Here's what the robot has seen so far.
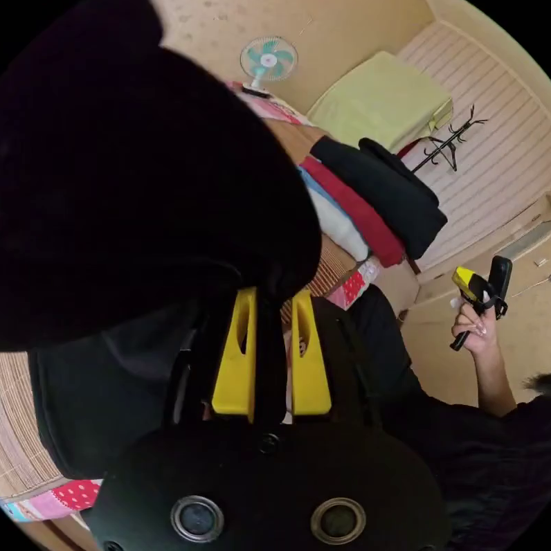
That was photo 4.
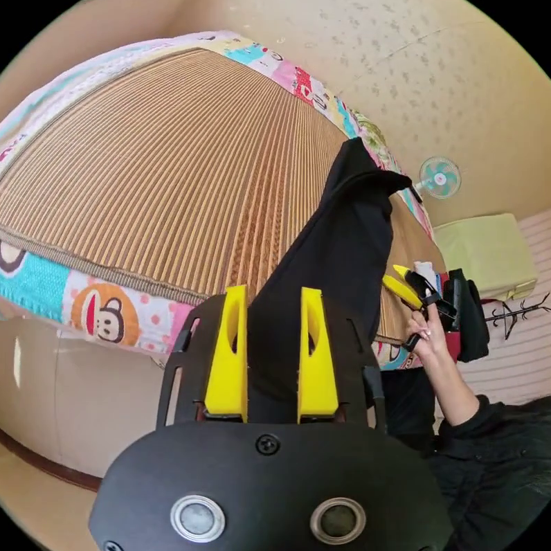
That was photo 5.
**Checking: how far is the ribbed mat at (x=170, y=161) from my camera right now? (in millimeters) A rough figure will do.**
248 mm.

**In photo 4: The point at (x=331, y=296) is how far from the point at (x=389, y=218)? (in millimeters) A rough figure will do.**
The distance is about 262 mm.

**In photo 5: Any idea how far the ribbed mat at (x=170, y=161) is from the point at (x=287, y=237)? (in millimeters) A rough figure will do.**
They're about 229 mm apart.

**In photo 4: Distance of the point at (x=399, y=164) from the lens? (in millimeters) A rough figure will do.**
Roughly 495 mm.

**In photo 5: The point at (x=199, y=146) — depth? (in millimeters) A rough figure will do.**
Its depth is about 291 mm.

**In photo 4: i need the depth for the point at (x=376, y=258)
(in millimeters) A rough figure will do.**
533 mm from the camera.

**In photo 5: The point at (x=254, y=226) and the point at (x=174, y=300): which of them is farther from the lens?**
I'd go with the point at (x=254, y=226).

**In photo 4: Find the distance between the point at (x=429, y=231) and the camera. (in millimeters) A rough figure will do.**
I'd estimate 412 mm.

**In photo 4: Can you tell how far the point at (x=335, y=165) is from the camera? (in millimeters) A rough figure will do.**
It's roughly 446 mm from the lens.

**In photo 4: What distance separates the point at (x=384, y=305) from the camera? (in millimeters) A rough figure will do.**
About 482 mm.

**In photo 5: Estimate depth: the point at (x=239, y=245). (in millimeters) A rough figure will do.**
277 mm, roughly.

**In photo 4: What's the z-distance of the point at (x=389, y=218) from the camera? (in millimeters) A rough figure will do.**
About 439 mm.

